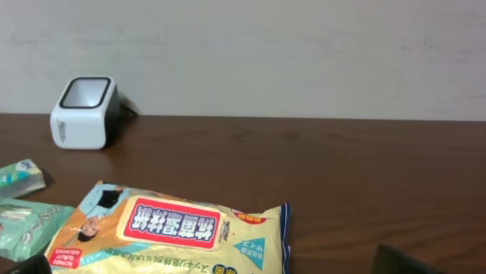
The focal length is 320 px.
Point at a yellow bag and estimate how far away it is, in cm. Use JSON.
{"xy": [143, 239], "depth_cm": 27.4}
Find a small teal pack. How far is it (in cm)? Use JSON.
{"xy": [11, 227], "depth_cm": 30.7}
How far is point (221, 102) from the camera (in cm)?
59.8
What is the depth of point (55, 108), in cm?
49.4
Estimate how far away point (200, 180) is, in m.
0.426
